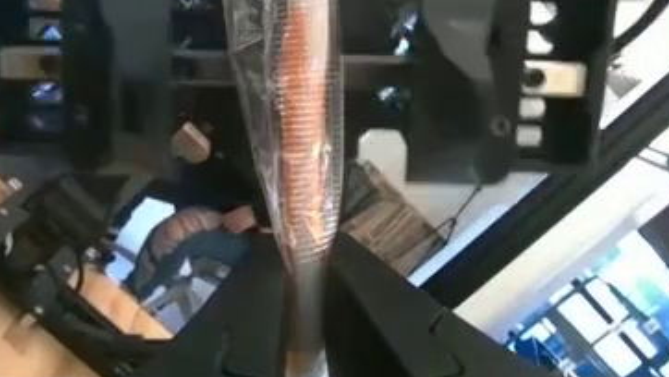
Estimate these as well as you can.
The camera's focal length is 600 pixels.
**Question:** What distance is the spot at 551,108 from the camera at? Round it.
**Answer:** ~8 inches.

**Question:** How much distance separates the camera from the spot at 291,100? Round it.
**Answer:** ~4 inches.

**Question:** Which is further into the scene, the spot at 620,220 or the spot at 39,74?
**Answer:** The spot at 620,220.

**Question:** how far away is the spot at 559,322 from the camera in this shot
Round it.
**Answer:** ~183 inches.

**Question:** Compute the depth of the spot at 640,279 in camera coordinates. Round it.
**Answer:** ~182 inches.

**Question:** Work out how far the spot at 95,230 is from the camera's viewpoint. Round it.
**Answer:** ~26 inches.

